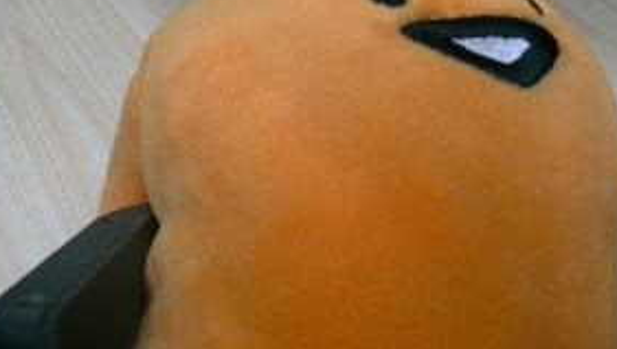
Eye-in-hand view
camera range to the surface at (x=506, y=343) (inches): 2.5
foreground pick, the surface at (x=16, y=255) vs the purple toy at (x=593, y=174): Not found.
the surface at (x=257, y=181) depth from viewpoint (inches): 2.6
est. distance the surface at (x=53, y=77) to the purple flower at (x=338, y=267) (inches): No purple flower visible.
